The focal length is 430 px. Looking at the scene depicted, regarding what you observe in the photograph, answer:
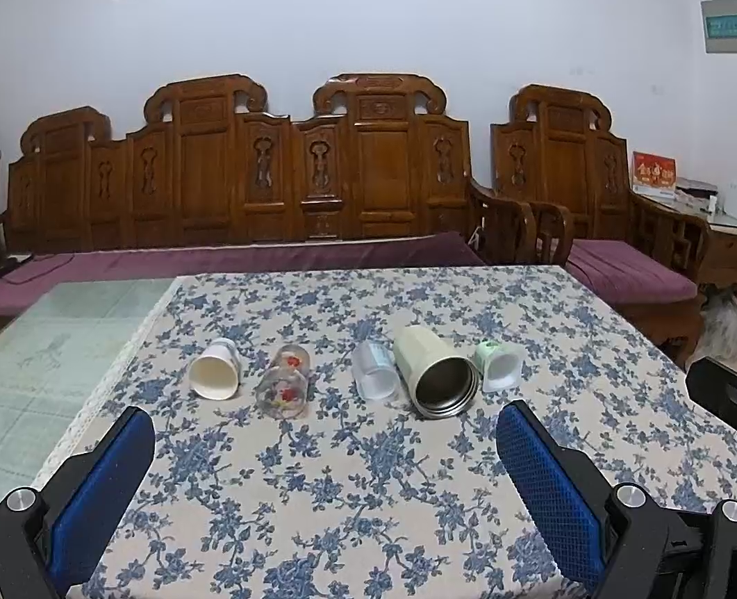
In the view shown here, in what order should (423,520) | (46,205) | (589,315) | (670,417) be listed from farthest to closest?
(46,205)
(589,315)
(670,417)
(423,520)

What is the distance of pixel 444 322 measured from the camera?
2.604 feet

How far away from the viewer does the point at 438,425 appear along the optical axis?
535 millimetres

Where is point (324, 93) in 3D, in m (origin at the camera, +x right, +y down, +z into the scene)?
(-0.159, -0.797, 1.514)

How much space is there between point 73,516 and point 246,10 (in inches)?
71.58

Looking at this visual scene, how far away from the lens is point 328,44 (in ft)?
4.79

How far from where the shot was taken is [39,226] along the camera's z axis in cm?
151.7

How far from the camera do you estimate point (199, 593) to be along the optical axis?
0.30m

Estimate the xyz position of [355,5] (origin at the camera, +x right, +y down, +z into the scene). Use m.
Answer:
(-0.021, -1.160, 1.402)

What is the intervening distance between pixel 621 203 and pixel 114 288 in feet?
6.51

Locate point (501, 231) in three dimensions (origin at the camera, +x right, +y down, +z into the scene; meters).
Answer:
(0.425, -0.210, 1.297)

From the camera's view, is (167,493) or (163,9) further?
(163,9)

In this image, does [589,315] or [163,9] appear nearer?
[589,315]

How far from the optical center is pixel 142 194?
154.4cm

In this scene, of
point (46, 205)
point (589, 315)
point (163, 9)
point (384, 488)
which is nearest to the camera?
point (384, 488)

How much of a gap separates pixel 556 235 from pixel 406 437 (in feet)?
2.96

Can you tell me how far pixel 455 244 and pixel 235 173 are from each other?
886mm

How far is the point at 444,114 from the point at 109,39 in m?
1.48

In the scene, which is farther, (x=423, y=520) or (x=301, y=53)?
(x=301, y=53)

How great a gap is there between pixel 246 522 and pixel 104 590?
169mm

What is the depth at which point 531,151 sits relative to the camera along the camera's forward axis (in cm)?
162.9

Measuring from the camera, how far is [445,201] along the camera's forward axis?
1.64m

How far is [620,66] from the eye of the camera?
1.53 meters
